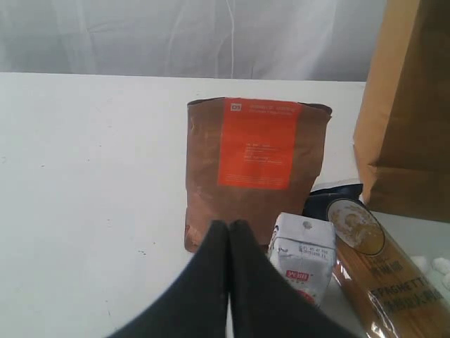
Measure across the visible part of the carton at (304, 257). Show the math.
True size: about 4.9 cm
Edges: (269, 248), (333, 266)
Size in the image = sqrt((333 - 269)^2 + (266 - 248)^2) = 66 px
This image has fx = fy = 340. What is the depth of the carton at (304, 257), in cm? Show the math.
Distance = focal length * true size / size in the image = 340 * 4.9 / 66 = 25.2 cm
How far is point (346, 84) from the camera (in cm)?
75.0
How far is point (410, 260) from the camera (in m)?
0.35
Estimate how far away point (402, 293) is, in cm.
31.4
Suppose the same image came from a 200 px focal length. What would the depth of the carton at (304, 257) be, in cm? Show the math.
Distance = focal length * true size / size in the image = 200 * 4.9 / 66 = 14.8 cm
